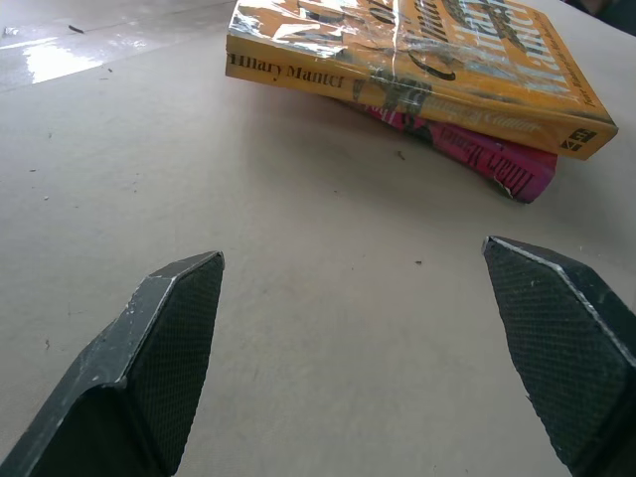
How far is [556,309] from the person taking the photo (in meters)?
0.072

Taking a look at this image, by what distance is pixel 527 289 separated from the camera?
82 mm

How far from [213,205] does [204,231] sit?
15mm

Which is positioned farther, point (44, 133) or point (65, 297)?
point (44, 133)

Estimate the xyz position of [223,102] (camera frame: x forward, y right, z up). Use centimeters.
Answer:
(21.8, -5.3, 7.7)

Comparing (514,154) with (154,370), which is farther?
(514,154)

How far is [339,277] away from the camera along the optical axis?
0.161 m

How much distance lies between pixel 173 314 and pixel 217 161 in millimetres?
132

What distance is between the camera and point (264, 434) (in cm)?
11.9

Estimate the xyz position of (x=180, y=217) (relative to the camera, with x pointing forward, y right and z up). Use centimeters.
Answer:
(16.3, -5.7, 1.0)

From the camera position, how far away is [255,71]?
0.186m

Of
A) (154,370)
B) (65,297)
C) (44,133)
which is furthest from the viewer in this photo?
(44,133)

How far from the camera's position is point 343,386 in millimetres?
134

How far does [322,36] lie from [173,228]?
123mm

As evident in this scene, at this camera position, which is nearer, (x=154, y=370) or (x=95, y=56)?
(x=154, y=370)

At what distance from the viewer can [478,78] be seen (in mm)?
211

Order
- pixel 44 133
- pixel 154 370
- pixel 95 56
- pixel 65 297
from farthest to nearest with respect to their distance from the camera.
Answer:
pixel 95 56 > pixel 44 133 > pixel 65 297 > pixel 154 370

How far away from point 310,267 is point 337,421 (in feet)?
0.195

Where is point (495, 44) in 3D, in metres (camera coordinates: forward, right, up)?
(0.247, 0.113, 0.125)

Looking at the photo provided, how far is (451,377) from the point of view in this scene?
0.465 feet

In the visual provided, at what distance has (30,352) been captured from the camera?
0.386ft

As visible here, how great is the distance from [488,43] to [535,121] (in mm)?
76

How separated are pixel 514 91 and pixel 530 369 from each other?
179mm
